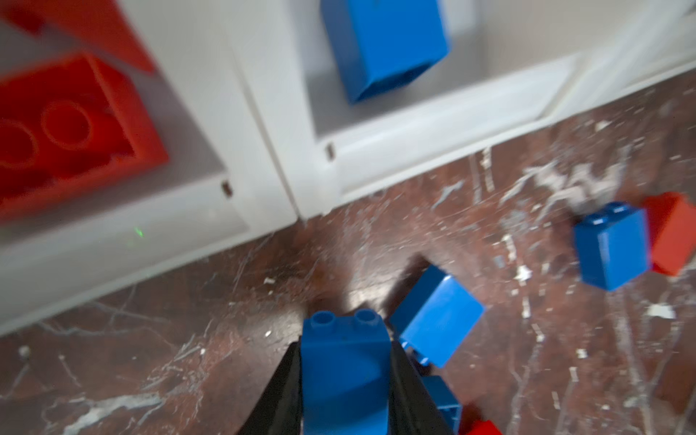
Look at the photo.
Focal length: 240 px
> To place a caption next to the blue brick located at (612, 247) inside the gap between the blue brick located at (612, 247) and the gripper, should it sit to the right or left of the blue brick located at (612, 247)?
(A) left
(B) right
A
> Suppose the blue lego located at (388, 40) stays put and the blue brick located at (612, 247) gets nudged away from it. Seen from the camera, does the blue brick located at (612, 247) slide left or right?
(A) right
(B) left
A
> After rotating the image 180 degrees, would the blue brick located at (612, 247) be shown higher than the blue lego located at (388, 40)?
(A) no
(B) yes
B
